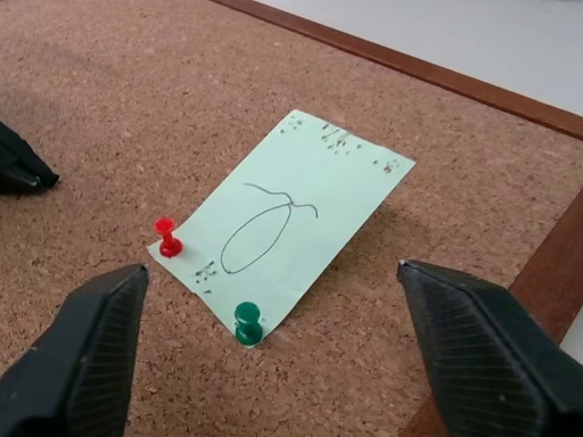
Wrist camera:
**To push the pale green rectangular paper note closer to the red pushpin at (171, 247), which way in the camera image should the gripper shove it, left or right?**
Left

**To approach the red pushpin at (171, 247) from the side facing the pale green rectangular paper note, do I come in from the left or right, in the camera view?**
Right

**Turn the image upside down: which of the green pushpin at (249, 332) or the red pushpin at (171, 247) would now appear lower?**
The red pushpin

